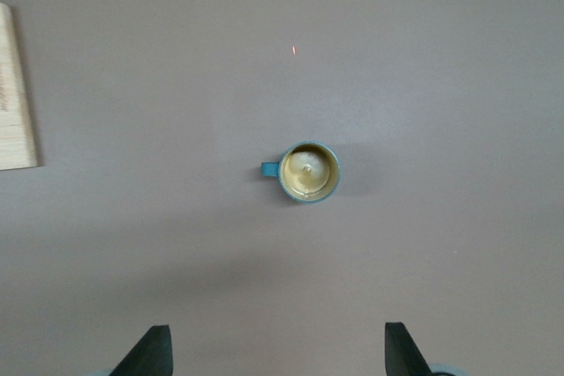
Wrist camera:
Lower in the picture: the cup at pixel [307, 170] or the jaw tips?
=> In the picture, the jaw tips appear lower than the cup at pixel [307, 170].
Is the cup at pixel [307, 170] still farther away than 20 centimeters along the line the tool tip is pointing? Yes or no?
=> Yes
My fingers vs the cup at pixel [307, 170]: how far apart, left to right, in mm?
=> Best guess: 22 millimeters right.
